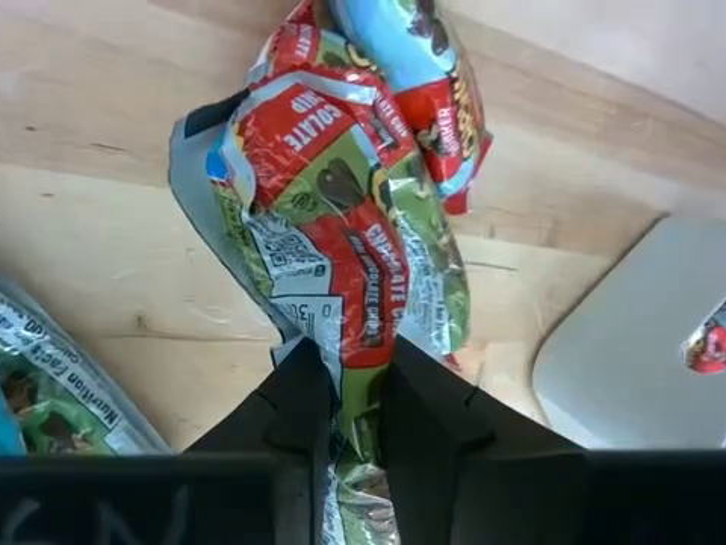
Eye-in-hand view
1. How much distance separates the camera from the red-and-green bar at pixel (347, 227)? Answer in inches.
Maybe 3.4 in.
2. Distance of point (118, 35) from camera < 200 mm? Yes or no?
yes
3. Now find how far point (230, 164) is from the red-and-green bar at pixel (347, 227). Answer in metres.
It comes to 0.023 m.
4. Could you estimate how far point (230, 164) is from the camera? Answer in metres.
Point (230, 164) sits about 0.085 m away.
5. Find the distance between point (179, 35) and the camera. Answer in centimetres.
That's 11.8 cm.
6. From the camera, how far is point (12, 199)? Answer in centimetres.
About 10.9 cm.
